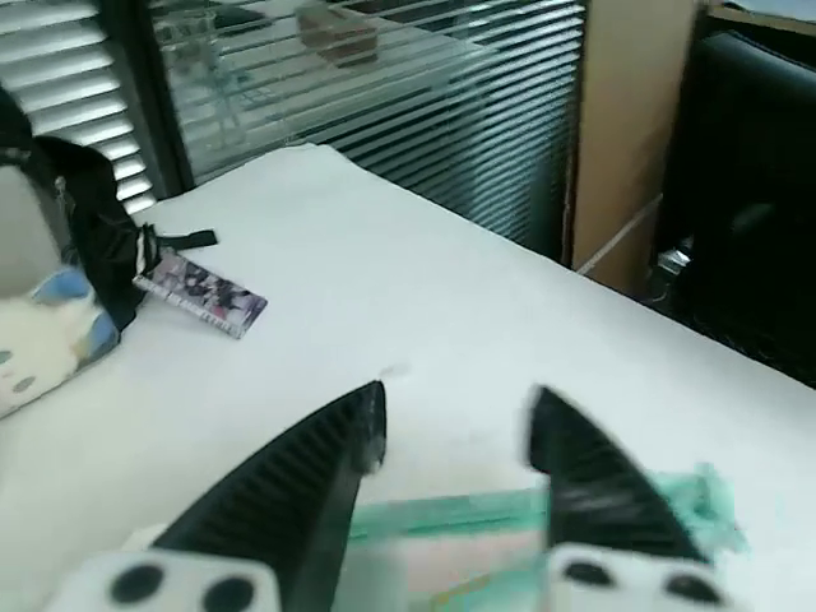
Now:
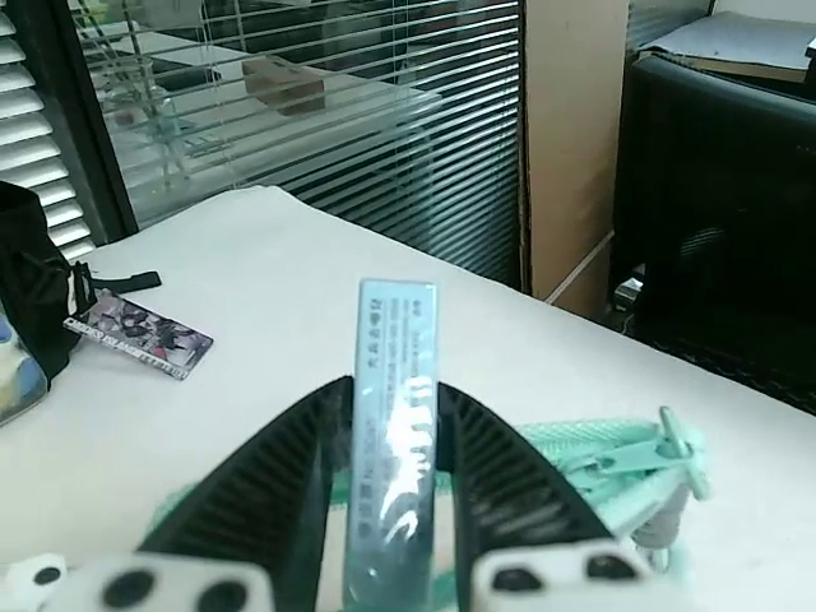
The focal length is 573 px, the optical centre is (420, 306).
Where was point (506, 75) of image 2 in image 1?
[567, 31]
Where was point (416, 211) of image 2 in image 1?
[463, 168]
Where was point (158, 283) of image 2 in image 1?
[215, 241]
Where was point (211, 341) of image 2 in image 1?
[265, 302]
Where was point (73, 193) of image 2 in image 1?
[136, 147]
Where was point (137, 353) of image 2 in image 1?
[198, 312]
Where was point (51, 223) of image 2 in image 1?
[117, 179]
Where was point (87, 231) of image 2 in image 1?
[148, 185]
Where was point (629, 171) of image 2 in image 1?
[686, 134]
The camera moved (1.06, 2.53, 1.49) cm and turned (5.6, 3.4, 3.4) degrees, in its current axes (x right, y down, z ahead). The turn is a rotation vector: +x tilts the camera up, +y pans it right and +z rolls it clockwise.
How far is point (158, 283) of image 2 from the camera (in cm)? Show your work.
Same point in image 1: (215, 241)
Lens distortion: small
Corrected for the turn = (215, 241) rotated by (-5.6, -3.4, -3.4) degrees = (175, 310)
Parallax in y = 310 − 283 = 27 px
Pixels from centre = 310 − 306 = 4 px
Depth = (focal length × move down − pixels from centre × move ahead) ÷ parallax = (573 × 2.53 − 4 × 1.49) ÷ 27 = (1449.69 − 5.96) ÷ 27 = 1443.73 ÷ 27 = 53.5 cm
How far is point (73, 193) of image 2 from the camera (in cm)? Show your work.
Same point in image 1: (136, 147)
Lens distortion: small
Corrected for the turn = (136, 147) rotated by (-5.6, -3.4, -3.4) degrees = (91, 220)
Parallax in y = 220 − 193 = 27 px
Pixels from centre = 220 − 306 = -86 px
Depth = (focal length × move down − pixels from centre × move ahead) ÷ parallax = (573 × 2.53 − (-86) × 1.49) ÷ 27 = (1449.69 − (-128.14)) ÷ 27 = 1577.83 ÷ 27 = 58.4 cm
